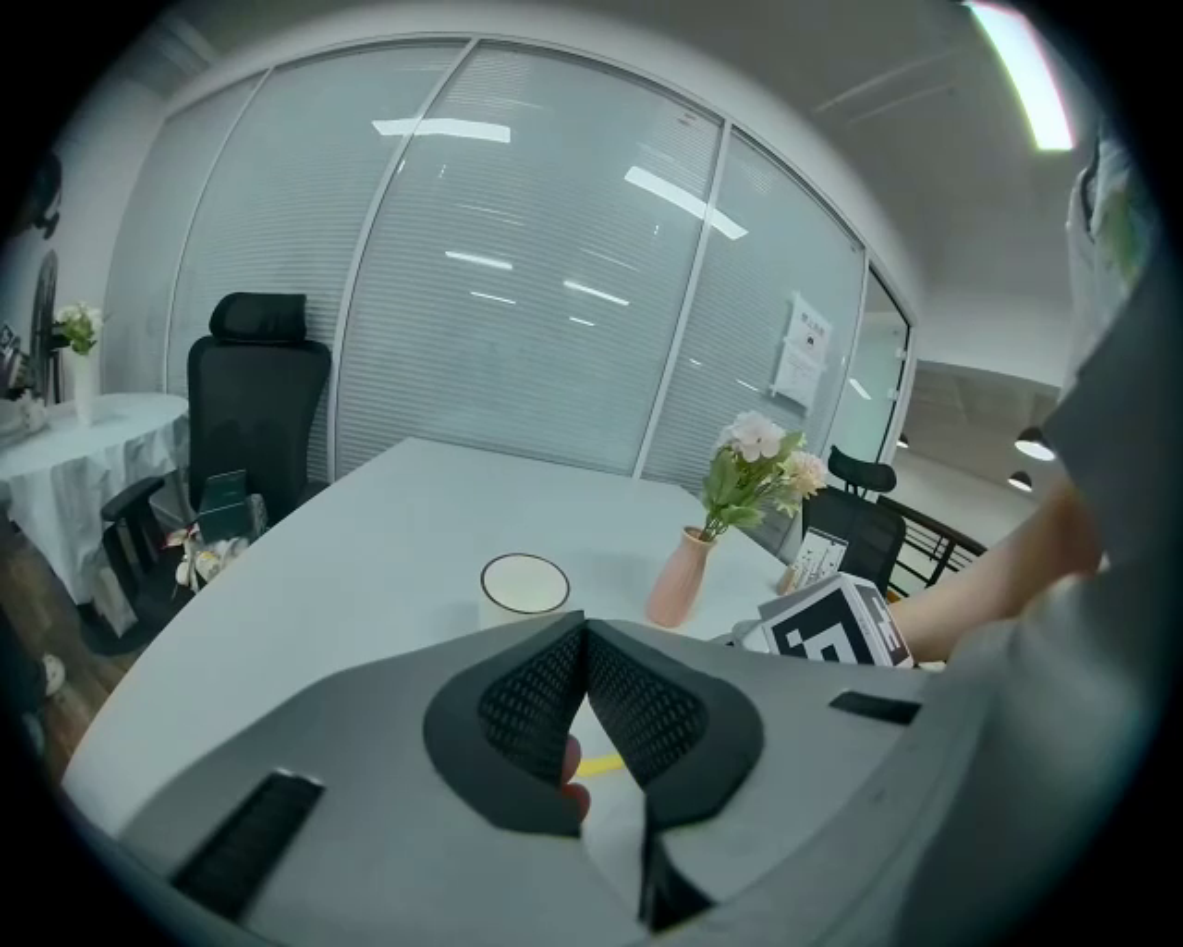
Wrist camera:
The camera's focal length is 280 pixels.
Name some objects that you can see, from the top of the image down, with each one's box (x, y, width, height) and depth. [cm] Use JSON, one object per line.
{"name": "white paper sheet", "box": [773, 292, 59, 120], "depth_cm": 108.0}
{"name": "flower bouquet", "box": [647, 412, 177, 215], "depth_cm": 28.4}
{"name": "pink vase", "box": [645, 527, 72, 102], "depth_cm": 33.7}
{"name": "white mug", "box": [481, 553, 90, 76], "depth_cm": 24.6}

